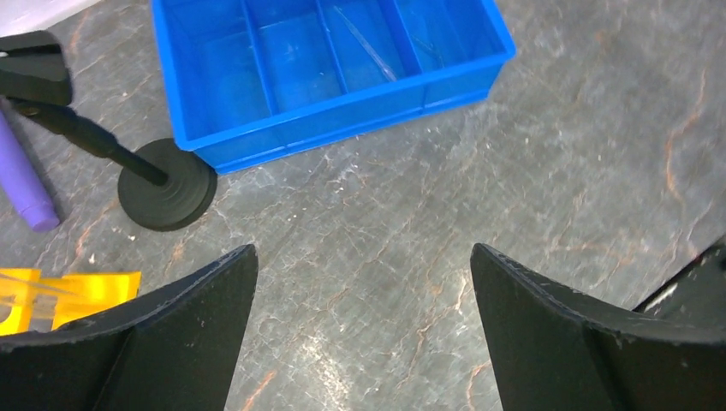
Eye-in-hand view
In this photo, of the spot at pixel (542, 33) and the black clamp stand @ (167, 184), the one closer to the camera is the black clamp stand @ (167, 184).
Of the pair the thin rod @ (366, 47) and the spot at pixel (604, 385), the one farther out is the thin rod @ (366, 47).
A string stretched from the black clamp stand @ (167, 184) to the thin rod @ (366, 47) would measure 11.3 inches.
Of the spot at pixel (288, 30) and the spot at pixel (567, 271), the camera is farther from the spot at pixel (288, 30).
The spot at pixel (355, 176) sits deeper in the scene than the spot at pixel (70, 331), by 14.2 inches.
From the viewpoint of this photo, the spot at pixel (245, 178) is 16.9 inches away.
distance from the spot at pixel (288, 30) to the spot at pixel (70, 331) is roughly 18.9 inches
